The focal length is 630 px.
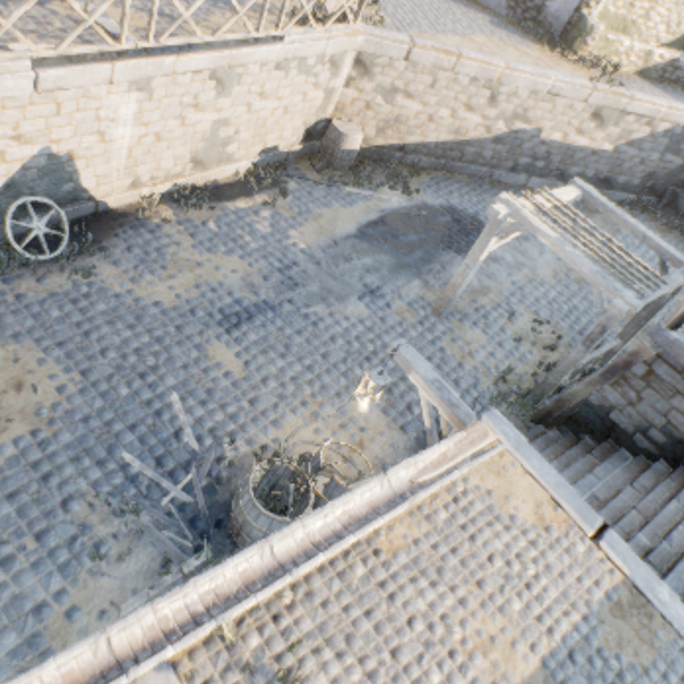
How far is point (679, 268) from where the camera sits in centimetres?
1326

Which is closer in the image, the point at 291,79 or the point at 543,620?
the point at 543,620

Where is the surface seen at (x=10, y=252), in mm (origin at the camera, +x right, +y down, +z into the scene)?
(-6061, -1634, 10825)

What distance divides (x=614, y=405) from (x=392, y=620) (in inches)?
299

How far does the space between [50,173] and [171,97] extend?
2.89 m

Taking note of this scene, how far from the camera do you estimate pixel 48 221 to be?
38.0ft

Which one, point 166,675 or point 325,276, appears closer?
point 166,675

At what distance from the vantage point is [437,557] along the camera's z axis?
20.1 feet

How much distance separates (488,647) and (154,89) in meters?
10.7

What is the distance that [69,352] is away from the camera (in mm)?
10016

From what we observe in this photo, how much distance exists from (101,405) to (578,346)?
8.54 metres

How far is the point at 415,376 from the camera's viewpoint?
830 centimetres

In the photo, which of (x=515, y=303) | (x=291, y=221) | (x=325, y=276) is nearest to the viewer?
(x=325, y=276)

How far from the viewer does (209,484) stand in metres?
9.40

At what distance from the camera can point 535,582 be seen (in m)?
6.37

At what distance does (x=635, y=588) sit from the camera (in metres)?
6.79

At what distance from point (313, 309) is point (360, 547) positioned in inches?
299

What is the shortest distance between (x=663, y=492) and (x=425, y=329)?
5.34 metres

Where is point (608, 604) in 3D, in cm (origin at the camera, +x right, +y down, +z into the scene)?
(254, 253, 653)

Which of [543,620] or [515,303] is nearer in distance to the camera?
[543,620]

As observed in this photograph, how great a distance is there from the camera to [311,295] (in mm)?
13277

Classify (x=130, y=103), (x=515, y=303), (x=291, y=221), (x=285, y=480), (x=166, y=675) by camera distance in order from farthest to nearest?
(x=515, y=303)
(x=291, y=221)
(x=130, y=103)
(x=285, y=480)
(x=166, y=675)

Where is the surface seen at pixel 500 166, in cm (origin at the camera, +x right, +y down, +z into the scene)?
(483, -553, 2015)
